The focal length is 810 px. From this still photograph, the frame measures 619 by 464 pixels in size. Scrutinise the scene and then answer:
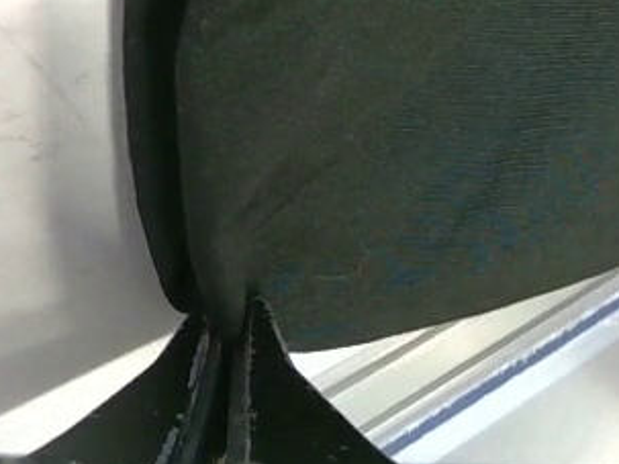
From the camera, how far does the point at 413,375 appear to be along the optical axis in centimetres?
23.5

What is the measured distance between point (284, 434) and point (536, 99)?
4.61 inches

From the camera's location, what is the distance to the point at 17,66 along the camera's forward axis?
0.336 ft

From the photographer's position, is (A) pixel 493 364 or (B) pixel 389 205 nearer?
(B) pixel 389 205

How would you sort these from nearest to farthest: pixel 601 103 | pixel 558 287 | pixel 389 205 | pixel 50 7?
pixel 50 7 < pixel 389 205 < pixel 601 103 < pixel 558 287

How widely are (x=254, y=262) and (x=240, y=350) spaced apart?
0.124 feet

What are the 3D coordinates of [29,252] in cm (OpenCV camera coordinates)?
(-4.3, 0.3, 12.2)

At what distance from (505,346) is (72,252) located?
176mm

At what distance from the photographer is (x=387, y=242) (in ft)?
0.57

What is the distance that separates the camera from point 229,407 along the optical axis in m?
0.10

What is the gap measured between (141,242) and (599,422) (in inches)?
12.72

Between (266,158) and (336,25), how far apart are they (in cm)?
2.5

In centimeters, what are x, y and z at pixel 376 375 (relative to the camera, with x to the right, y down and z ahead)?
(1.8, 3.9, 22.2)

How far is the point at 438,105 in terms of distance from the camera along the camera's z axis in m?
0.16

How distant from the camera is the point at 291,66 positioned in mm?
127

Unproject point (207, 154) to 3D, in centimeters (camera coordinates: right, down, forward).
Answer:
(-1.6, -1.2, 12.7)

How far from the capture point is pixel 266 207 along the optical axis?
144 millimetres

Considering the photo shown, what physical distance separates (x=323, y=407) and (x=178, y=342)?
1.24 inches

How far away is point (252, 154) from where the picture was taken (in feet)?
0.43

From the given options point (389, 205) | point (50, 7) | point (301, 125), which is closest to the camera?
point (50, 7)

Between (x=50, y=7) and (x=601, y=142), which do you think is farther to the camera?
(x=601, y=142)

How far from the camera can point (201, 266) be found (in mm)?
139
